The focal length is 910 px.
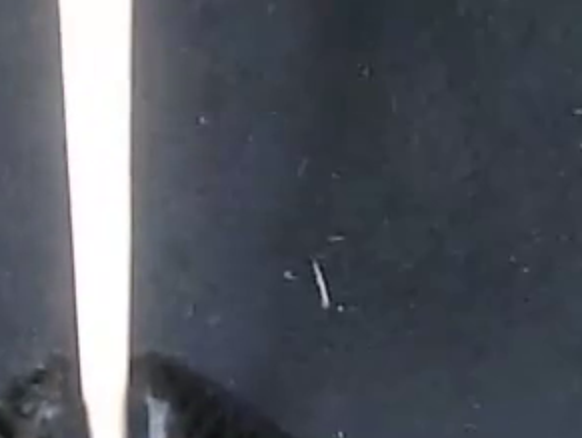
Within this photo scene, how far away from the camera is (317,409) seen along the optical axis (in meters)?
0.17

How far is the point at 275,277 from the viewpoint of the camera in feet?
0.52

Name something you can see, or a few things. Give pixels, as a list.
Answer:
- single chopstick (93, 93)

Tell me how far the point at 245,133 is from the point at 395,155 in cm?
2.5

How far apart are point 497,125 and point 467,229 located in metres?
0.02

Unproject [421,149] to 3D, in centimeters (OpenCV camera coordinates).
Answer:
(2.1, -1.1, 15.3)

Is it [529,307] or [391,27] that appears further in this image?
[529,307]

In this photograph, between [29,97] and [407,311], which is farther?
[407,311]

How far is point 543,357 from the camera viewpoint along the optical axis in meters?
0.17

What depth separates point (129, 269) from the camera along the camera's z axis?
6.02 inches

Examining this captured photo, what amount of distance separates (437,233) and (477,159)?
0.01m

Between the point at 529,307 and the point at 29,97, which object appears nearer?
the point at 29,97

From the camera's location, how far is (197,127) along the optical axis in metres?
0.15

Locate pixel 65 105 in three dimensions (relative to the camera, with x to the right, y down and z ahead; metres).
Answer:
(-0.035, -0.018, 0.141)

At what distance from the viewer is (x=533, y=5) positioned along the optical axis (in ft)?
0.48

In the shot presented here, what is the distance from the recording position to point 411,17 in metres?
0.14

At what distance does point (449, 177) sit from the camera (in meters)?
0.16

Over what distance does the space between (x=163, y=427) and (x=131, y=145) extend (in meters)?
0.05
